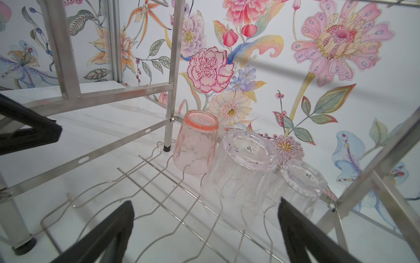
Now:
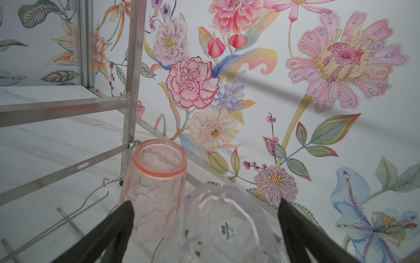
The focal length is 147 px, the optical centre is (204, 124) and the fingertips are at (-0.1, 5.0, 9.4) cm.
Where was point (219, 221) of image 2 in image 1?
[244, 145]
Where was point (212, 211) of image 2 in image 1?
[240, 142]
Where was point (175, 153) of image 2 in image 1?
[209, 118]
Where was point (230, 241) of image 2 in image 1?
[252, 152]
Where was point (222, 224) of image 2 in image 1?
[247, 146]
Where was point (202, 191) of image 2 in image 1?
[232, 132]
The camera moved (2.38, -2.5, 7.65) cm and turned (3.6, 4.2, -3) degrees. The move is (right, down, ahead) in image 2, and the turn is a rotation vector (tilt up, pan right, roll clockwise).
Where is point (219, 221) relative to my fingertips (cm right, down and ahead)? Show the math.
In image 1: (244, 145)
Lens distortion: small
Without the rotation = (244, 145) rotated by (-3.6, -4.2, 3) degrees = (232, 156)
Shift in y = 156 − 221 = -65 px
Pixels from centre = 156 − 124 = 32 px
Depth = (focal length × move down − pixels from centre × move ahead) ÷ shift = (147 × (-2.5) − 32 × 7.65) ÷ (-65) = (-367.5 − 244.8) ÷ (-65) = -612.3 ÷ (-65) = 9.4 cm
Right of the camera ≈ 1.0 cm
Down from the camera ≈ 5.8 cm
From the fingertips = (right, down, depth) − fingertips = (1.0, 5.8, 9.4) − (-0.1, 5.0, 9.4) = (1.1, 0.8, 0.0) cm
If I closed now, would that point be between the fingertips? yes
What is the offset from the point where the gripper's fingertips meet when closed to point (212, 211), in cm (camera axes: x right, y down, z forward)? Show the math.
In image 1: (240, 142)
Lens distortion: small
Without the rotation = (240, 142) rotated by (-3.6, -4.2, 3) degrees = (228, 153)
Shift in y = 153 − 211 = -58 px
Pixels from centre = 153 − 124 = 29 px
Depth = (focal length × move down − pixels from centre × move ahead) ÷ shift = (147 × (-2.5) − 29 × 7.65) ÷ (-58) = (-367.5 − 221.85) ÷ (-58) = -589.35 ÷ (-58) = 10.2 cm
Right of the camera ≈ 0.6 cm
Down from the camera ≈ 5.7 cm
From the fingertips = (right, down, depth) − fingertips = (0.6, 5.7, 10.2) − (-0.1, 5.0, 9.4) = (0.7, 0.7, 0.8) cm
If I closed now, would that point be between the fingertips? yes
